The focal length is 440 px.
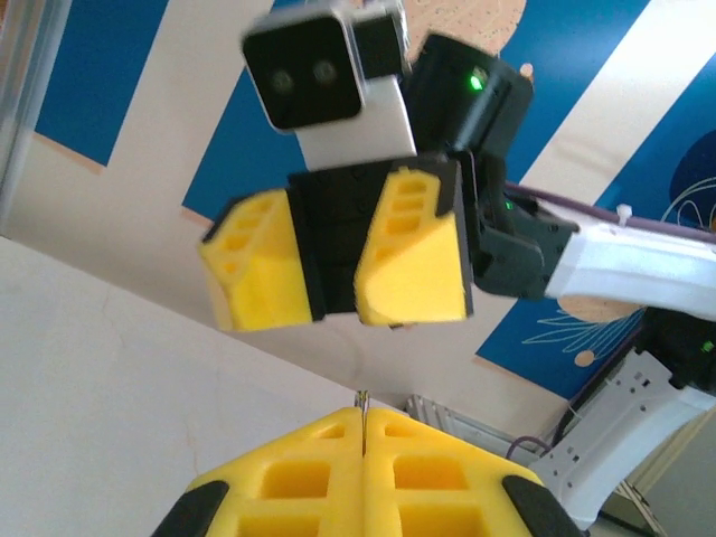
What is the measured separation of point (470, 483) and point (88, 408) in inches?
19.32

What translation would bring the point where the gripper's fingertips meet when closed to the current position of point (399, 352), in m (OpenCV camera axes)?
(0.071, 0.115, 0.679)

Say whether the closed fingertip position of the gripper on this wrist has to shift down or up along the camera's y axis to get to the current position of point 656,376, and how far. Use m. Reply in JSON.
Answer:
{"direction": "down", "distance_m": 0.067}

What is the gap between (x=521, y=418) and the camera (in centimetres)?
85.1

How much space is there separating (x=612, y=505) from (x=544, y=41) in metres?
0.844

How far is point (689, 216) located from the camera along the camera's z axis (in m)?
0.696

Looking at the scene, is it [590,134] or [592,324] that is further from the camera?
[592,324]

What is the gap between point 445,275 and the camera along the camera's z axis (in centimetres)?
12.9

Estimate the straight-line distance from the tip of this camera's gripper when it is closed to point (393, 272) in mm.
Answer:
43

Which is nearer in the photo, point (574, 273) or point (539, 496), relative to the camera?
point (539, 496)

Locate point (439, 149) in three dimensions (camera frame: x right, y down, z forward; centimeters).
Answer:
(4.4, -6.5, 24.2)

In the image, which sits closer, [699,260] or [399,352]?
[699,260]

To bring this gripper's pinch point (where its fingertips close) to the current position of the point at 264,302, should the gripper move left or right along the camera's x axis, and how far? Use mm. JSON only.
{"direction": "left", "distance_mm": 33}

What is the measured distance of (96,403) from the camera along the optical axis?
1.487ft

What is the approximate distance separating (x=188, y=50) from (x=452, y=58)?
18.20 inches

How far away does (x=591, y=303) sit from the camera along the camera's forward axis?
75.2 cm

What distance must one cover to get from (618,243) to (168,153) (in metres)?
0.564

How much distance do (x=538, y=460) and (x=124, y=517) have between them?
1.400 ft

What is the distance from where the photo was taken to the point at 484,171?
0.857 feet

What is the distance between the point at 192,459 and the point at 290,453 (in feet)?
1.482

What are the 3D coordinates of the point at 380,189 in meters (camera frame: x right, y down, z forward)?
(0.009, -0.033, 0.186)

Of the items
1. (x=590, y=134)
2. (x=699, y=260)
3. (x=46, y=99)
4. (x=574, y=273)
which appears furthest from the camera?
(x=590, y=134)

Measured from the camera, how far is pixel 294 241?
178 mm

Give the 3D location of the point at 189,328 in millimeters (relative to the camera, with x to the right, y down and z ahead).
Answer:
(-241, 86, 626)

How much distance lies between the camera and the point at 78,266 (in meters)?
0.673

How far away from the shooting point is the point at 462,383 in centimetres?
80.8

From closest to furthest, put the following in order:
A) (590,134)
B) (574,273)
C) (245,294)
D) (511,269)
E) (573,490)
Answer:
(245,294)
(511,269)
(574,273)
(573,490)
(590,134)
